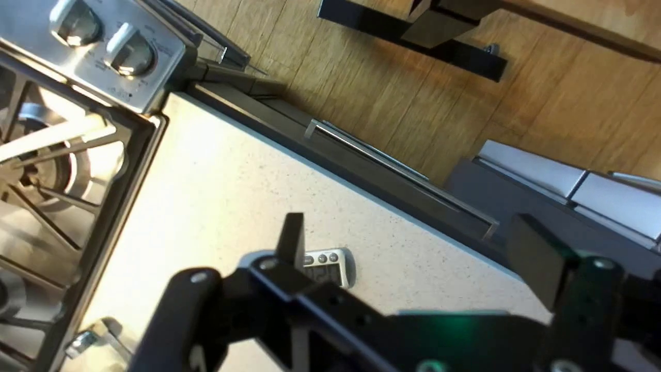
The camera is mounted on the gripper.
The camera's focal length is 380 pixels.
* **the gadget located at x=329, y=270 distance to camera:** 20.2in
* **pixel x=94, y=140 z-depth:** 19.6in
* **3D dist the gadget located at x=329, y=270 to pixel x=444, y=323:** 16.9in
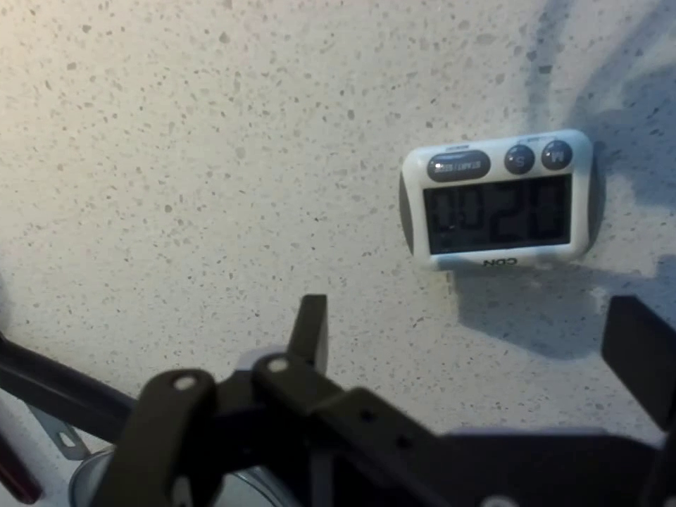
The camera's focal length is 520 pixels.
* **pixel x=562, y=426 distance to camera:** 11.9in
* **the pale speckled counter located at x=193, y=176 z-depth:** 10.4in
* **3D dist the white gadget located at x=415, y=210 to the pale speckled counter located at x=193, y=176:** 4.4in
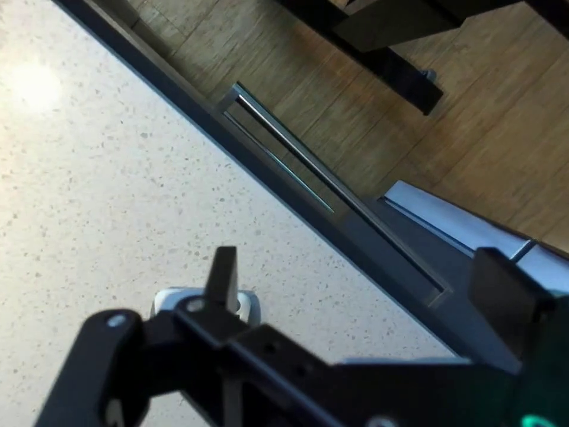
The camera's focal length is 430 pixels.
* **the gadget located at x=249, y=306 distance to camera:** 14.8in
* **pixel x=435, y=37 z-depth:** 50.7in
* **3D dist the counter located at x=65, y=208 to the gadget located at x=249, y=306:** 6.7in
